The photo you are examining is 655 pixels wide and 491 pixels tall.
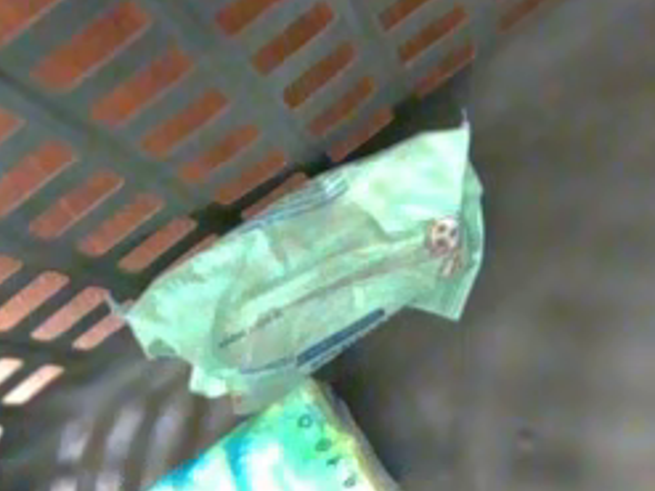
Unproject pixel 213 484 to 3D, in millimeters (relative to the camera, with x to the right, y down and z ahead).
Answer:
(-36, 78, 285)

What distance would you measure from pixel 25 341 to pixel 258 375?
0.074 meters

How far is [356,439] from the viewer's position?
283 mm

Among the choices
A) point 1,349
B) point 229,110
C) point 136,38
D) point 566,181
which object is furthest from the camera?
point 566,181

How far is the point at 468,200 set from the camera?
273 millimetres

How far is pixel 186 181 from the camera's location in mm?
262

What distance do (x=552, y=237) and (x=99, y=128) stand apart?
6.18 inches

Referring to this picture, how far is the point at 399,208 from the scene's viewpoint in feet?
0.884

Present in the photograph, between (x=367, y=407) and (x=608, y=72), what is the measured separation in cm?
14.7

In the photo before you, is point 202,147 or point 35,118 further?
point 202,147

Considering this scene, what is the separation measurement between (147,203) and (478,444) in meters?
0.136

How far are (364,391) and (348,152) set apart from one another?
84mm

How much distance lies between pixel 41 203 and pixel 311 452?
111 mm

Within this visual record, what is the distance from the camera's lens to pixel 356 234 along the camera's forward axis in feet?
0.885

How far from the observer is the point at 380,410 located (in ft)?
0.999

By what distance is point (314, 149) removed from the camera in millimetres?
288

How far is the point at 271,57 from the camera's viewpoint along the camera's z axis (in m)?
0.234

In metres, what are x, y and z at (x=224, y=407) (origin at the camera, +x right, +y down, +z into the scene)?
(-0.036, 0.059, 0.319)

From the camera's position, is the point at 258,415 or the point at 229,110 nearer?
the point at 229,110

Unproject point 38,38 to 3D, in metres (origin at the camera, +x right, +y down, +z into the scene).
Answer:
(-0.057, -0.041, 0.185)

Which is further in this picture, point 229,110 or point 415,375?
point 415,375

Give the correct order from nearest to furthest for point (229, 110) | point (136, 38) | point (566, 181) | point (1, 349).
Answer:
point (136, 38), point (229, 110), point (1, 349), point (566, 181)

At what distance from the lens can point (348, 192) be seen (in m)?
0.277
